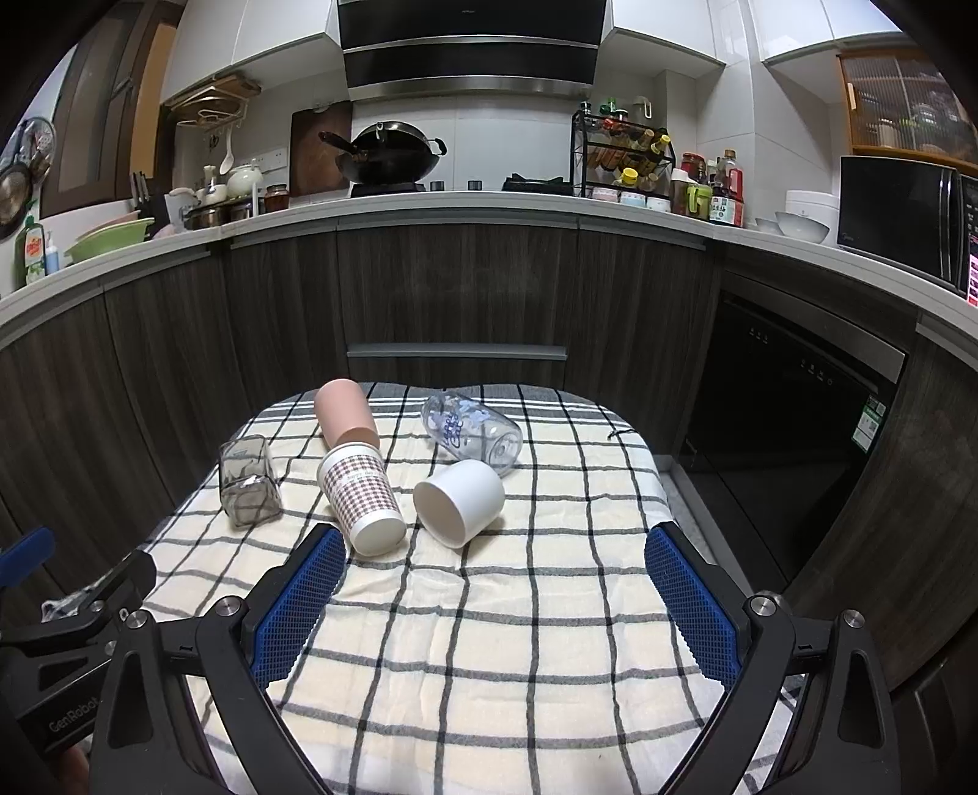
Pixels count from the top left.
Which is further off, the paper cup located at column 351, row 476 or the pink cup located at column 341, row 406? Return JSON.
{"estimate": "pink cup"}
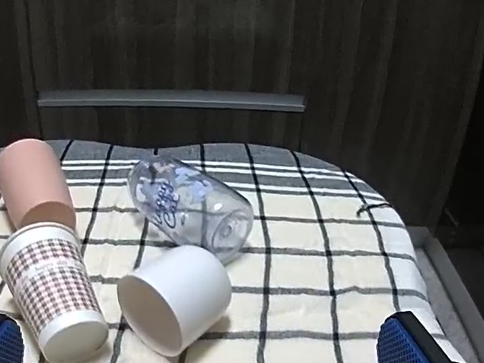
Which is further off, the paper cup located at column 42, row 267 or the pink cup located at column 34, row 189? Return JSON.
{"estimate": "pink cup"}
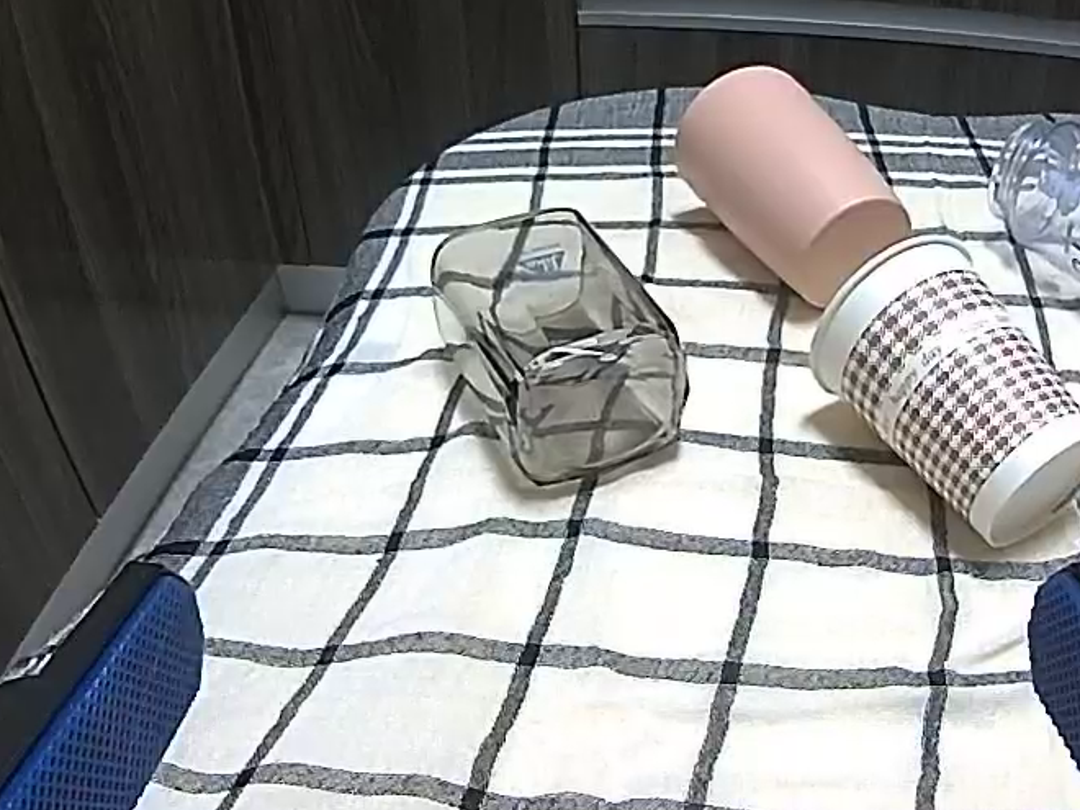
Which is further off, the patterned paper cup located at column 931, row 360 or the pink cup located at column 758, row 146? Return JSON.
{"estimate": "pink cup"}
